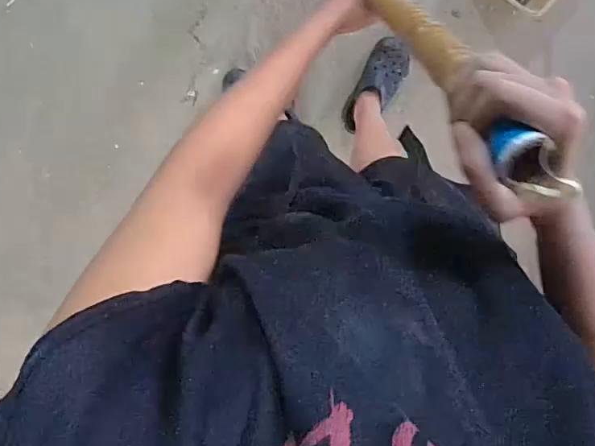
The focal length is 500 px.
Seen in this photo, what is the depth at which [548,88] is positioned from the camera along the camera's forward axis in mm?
225

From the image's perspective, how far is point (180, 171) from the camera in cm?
33.9

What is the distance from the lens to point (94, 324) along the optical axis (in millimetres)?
172

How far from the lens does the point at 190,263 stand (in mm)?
270

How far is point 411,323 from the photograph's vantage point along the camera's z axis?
0.231 meters
